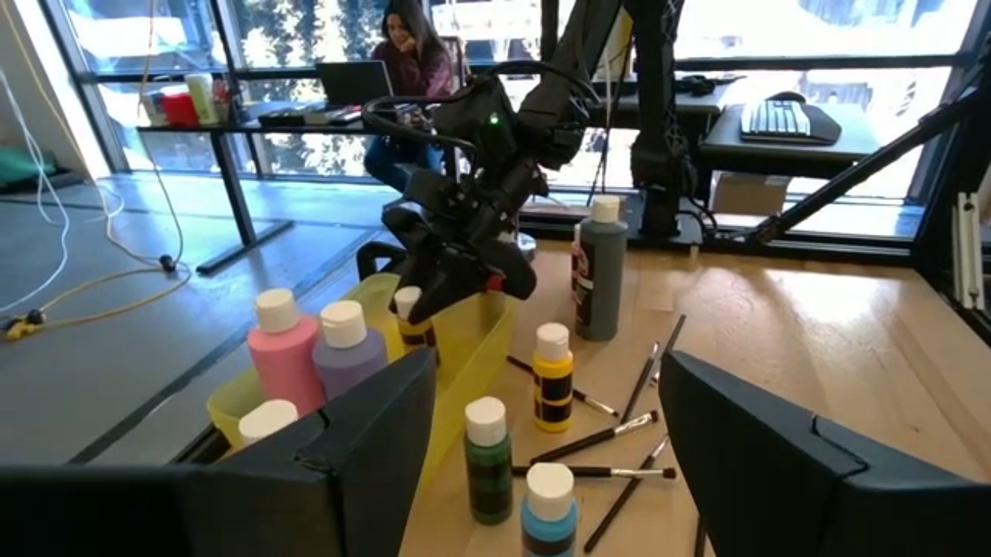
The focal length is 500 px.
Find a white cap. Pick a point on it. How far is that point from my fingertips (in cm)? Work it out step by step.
Where the fingertips would meet: at (546, 371), depth ~ 11.0 cm
White cap: at (548, 474), depth ~ 29.0 cm
Forward = object depth - fingertip depth = 29.0 - 11.0 = 18.0 cm
Right of the fingertips ~ 1.8 cm
Down from the fingertips ~ 9.2 cm
Straight-line distance = sqrt(forward**2 + right**2 + down**2) = sqrt(18.0**2 + 1.8**2 + 9.2**2) = 20.3 cm
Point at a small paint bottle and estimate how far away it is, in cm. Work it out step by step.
Pixel: (486, 438)
Edges: (467, 462), (512, 458)
Apparent span = sqrt((512 - 467)**2 + (462 - 458)**2) = 45 px
Real span ~ 3.1 cm
Depth = focal length * real span / apparent span = 500 * 3.1 / 45 = 34.4 cm
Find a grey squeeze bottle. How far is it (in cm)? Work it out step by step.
Pixel: (349, 350)
Edges: (313, 358), (379, 333)
Apparent span = sqrt((379 - 313)**2 + (358 - 333)**2) = 71 px
Real span ~ 4.7 cm
Depth = focal length * real span / apparent span = 500 * 4.7 / 71 = 33.1 cm
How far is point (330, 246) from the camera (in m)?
2.94
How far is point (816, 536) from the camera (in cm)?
6.1
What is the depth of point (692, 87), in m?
1.23
